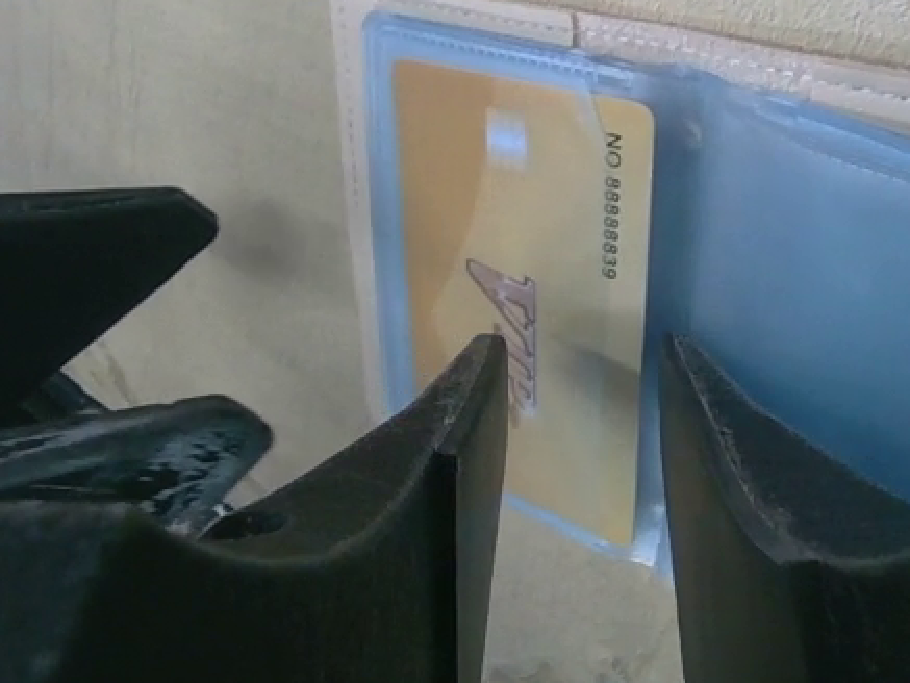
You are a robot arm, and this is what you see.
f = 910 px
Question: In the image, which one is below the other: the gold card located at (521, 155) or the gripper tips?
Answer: The gripper tips

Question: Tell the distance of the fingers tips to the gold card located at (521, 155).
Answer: About 3.4 cm

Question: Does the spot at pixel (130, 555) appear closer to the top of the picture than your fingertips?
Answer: No

